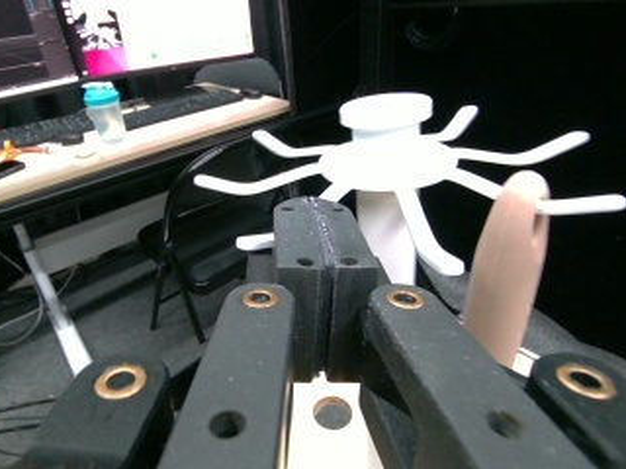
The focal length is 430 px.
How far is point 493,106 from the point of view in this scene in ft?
4.06

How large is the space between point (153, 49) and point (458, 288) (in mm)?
1399

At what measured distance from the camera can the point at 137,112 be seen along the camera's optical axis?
4.496 feet

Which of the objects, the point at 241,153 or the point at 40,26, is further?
the point at 40,26

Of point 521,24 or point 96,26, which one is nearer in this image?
point 521,24

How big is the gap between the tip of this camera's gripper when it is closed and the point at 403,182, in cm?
2.7

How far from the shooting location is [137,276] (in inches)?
73.46

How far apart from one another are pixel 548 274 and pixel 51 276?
185.2 centimetres

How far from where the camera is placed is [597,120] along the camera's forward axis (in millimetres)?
1074

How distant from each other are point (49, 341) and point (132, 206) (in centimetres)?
59.7

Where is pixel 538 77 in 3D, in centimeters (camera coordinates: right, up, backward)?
(57.0, 40.0, -112.1)

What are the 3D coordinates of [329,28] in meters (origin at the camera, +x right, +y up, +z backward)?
(0.049, 0.639, -1.319)

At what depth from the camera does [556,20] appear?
3.420ft

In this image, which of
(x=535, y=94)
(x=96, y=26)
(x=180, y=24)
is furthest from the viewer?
(x=180, y=24)

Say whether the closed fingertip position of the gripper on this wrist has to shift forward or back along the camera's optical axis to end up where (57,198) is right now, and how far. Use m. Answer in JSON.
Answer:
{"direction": "forward", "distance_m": 0.748}

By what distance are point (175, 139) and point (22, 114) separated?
0.60m

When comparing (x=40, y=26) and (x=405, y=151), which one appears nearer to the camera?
(x=405, y=151)

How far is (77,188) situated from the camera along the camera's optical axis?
0.88 metres

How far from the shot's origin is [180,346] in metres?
1.49

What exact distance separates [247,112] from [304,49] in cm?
25.8

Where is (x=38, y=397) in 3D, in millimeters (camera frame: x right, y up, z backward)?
(-897, -534, -1308)

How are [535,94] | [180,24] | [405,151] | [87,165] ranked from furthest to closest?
[180,24], [535,94], [87,165], [405,151]

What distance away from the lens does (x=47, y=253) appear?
1.44 meters

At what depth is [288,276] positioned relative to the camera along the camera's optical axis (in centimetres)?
8.6

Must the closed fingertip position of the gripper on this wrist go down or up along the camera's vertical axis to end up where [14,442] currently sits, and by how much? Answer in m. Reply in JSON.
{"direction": "down", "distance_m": 0.616}

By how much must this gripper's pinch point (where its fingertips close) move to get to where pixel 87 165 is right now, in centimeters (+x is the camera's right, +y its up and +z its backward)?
(-56.9, 17.7, -91.1)

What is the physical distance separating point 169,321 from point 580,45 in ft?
4.98
